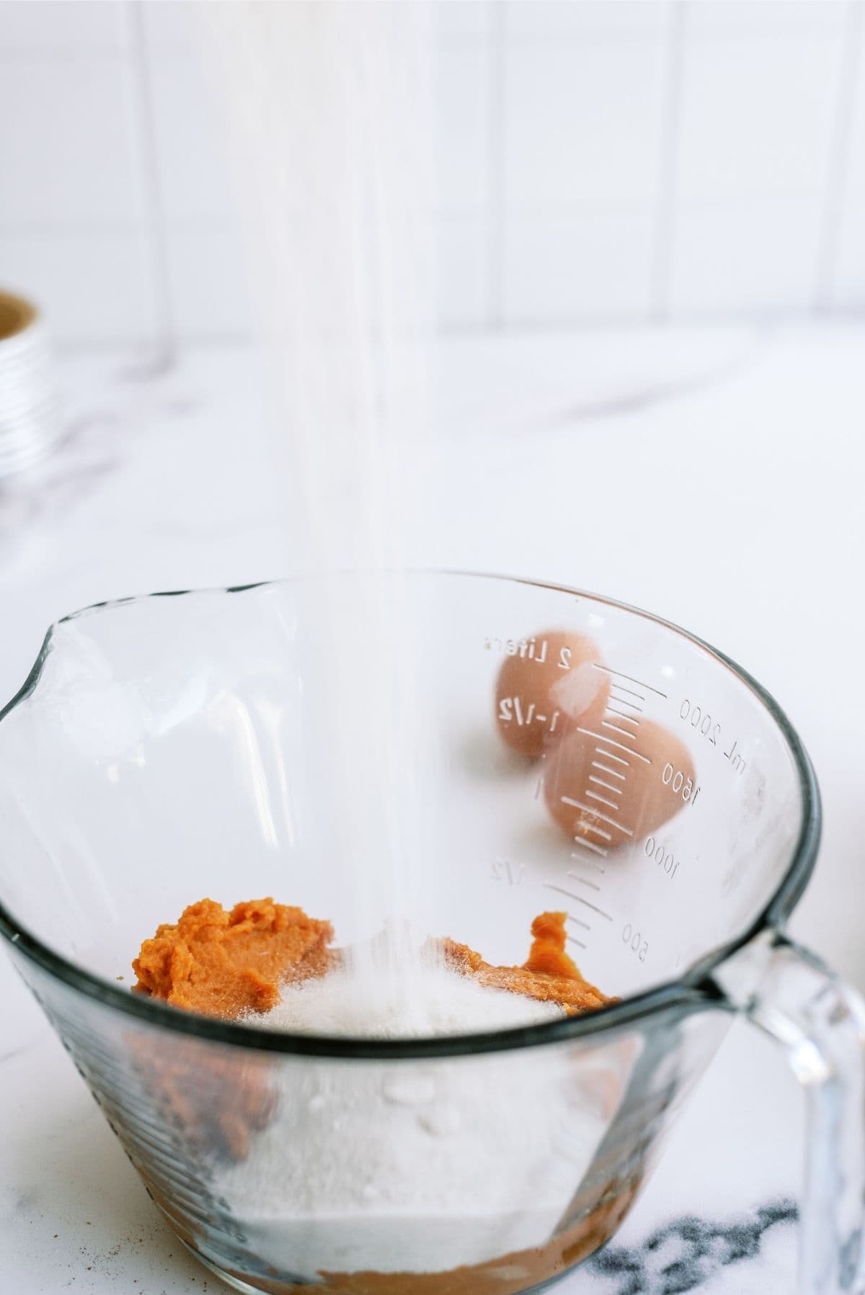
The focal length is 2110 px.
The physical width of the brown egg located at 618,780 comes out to 4 cm.
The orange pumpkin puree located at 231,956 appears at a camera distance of 64 cm.
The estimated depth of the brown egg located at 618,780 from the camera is 68 cm.
